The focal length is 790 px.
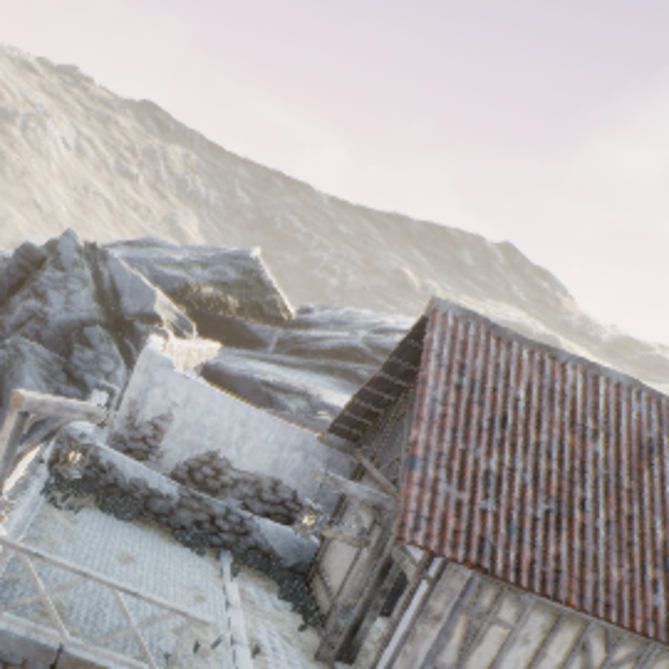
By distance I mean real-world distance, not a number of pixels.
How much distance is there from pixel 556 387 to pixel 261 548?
258 inches

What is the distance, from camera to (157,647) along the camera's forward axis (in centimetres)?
1053

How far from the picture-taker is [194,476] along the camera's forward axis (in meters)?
16.5

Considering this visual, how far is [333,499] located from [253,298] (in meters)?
17.7

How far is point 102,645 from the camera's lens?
986cm

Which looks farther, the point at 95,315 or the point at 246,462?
the point at 95,315

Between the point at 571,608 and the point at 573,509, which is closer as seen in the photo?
the point at 571,608

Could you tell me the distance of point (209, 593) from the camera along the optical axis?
13.5 metres

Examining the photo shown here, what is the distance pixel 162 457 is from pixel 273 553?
10.3 feet

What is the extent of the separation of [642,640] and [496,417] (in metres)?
3.57

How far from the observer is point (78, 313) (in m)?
24.4

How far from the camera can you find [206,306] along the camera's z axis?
31.7 m

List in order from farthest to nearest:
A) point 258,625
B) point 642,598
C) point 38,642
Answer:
point 258,625 > point 642,598 > point 38,642

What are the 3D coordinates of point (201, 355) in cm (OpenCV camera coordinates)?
(-450, 73, 2685)

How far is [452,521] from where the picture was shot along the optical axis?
35.7 feet

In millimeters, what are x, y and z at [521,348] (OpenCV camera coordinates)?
(2770, 335, 13491)

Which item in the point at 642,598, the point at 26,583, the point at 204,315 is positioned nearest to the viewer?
the point at 26,583

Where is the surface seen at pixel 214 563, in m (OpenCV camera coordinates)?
(-2.32, 4.51, 15.09)

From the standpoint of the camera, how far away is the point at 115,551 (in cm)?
1336

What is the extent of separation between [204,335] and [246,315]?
2540 millimetres

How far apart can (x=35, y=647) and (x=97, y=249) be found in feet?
65.2

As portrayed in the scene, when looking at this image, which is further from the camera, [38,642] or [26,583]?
[26,583]

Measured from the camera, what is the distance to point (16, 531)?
12132 millimetres
